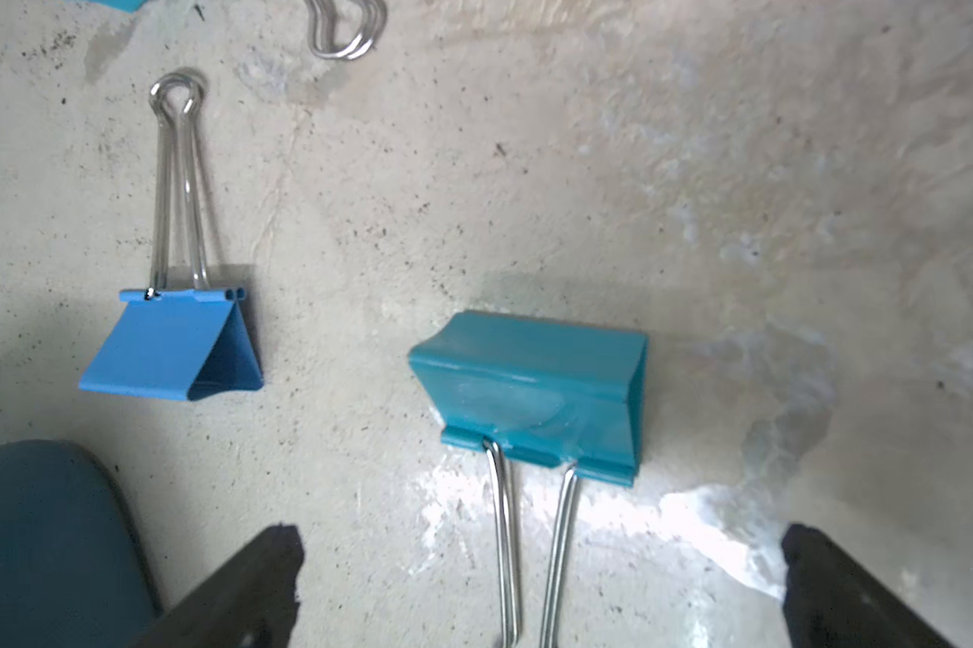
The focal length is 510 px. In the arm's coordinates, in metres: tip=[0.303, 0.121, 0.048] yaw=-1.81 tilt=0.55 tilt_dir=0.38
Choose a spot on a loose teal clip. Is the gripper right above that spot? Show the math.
Loose teal clip: pixel (530, 385)
Going straight down, the gripper lands at: (591, 483)
Error right in the image ≈ -0.007 m
Error up in the image ≈ 0.028 m
Image right, in the arm's axes = (cos(yaw), sin(yaw)) = (cos(-1.81), sin(-1.81)) = (-0.237, -0.972)
Image up, in the arm's axes = (-sin(yaw), cos(yaw)) = (0.972, -0.237)
Move = error right × image right + error up × image up = -0.007 × (-0.237, -0.972) + 0.028 × (0.972, -0.237) = (0.029, 0.000) m
New position = tip + move = (0.303, 0.121) + (0.029, 0.000) = (0.332, 0.121) m
Distance to move = √(0.029² + 0.000²) = 0.029 m
Lined up (within 0.02 m)? 0.029 ≥ 0.02, so no
